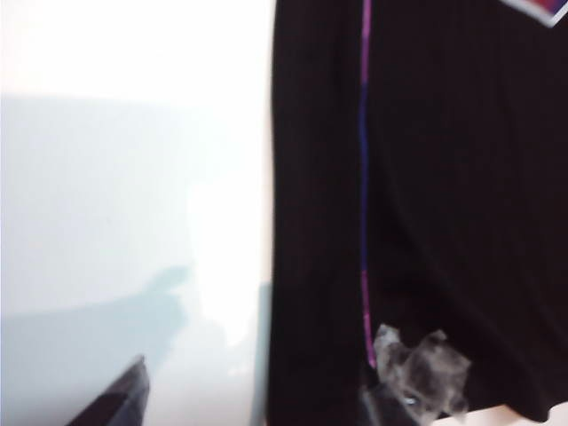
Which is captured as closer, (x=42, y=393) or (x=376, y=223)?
(x=42, y=393)

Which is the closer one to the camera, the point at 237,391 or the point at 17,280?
the point at 17,280

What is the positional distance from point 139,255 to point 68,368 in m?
0.040

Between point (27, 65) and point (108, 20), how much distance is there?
2.8cm

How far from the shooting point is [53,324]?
12.3 centimetres

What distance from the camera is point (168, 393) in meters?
0.141

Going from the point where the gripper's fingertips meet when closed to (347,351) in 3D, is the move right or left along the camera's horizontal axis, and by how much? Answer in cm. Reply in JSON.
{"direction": "right", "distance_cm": 3.4}

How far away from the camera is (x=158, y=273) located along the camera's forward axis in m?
0.138

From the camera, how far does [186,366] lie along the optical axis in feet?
0.474

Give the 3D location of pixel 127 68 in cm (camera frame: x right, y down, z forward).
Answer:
(-5.3, -4.7, 13.1)

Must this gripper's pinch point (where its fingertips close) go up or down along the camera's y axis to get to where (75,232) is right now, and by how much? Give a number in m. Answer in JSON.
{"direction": "up", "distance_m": 0.032}

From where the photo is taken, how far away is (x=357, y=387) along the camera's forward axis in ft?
0.604

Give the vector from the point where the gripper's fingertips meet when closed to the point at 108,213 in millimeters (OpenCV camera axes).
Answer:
(-49, -38, 35)

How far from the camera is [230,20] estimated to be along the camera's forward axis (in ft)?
0.489

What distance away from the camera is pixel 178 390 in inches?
5.64

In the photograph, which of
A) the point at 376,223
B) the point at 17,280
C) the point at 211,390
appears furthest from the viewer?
the point at 376,223

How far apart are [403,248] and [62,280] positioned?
144mm

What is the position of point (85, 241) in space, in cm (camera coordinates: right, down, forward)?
(-6.4, 0.9, 12.7)

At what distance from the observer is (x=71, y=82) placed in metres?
0.123

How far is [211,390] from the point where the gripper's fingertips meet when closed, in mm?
65

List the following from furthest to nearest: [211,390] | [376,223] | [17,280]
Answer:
[376,223], [211,390], [17,280]

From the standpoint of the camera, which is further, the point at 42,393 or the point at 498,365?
the point at 498,365

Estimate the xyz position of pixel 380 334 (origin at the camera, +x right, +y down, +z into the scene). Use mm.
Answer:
(42, 58, 193)

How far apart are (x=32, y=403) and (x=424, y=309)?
0.169 m

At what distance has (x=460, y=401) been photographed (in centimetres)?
22.1

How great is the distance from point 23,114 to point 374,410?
12.2 cm

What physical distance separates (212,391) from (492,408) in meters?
0.176
